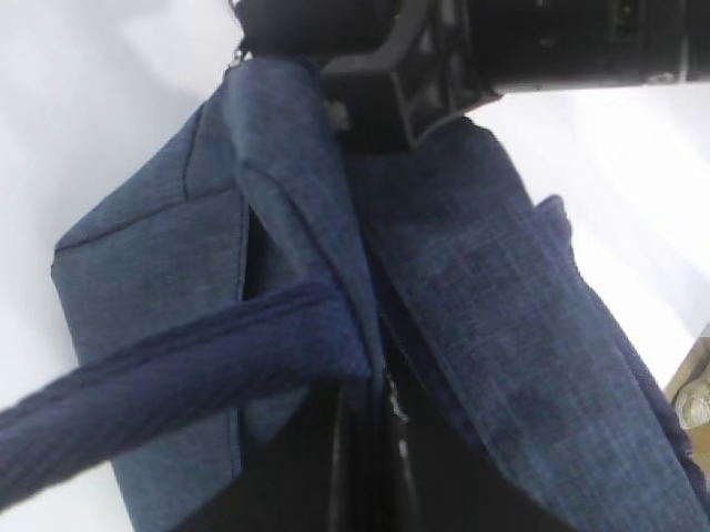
Estimate the camera's range to the spot at column 79, row 17.
[1] 0.584 m
[2] 0.266 m

2

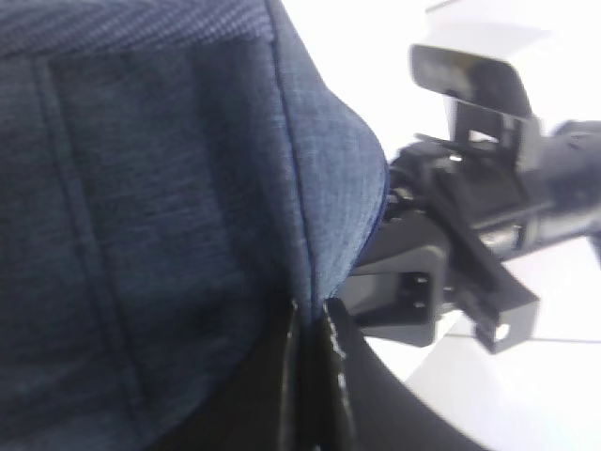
Estimate the camera's range to the spot at column 281, row 395.
[1] 0.074 m
[2] 0.110 m

1

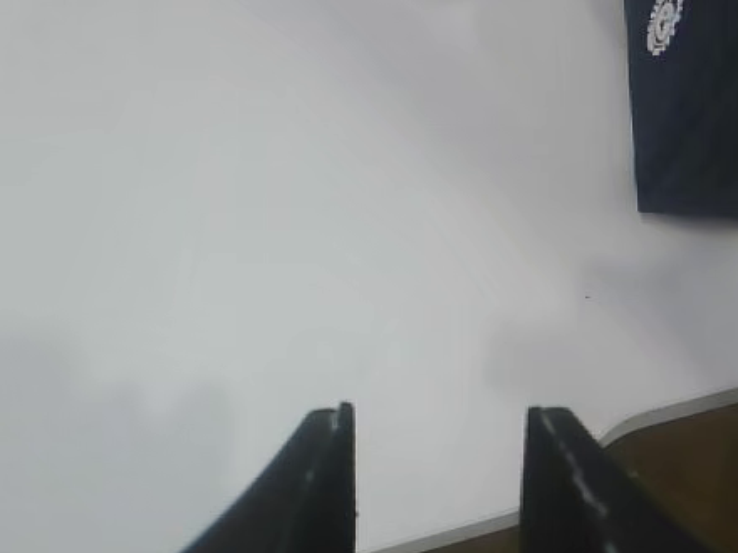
Estimate the camera's range to the spot at column 311, row 175.
[1] 0.278 m
[2] 0.427 m

2

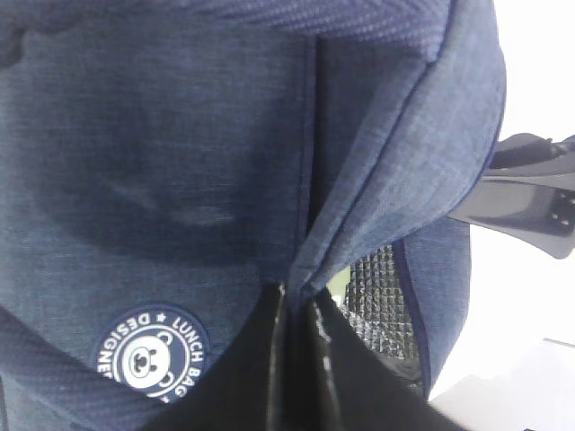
Estimate the camera's range to the spot at column 486, row 310.
[1] 0.981 m
[2] 1.683 m
[3] 0.572 m

3

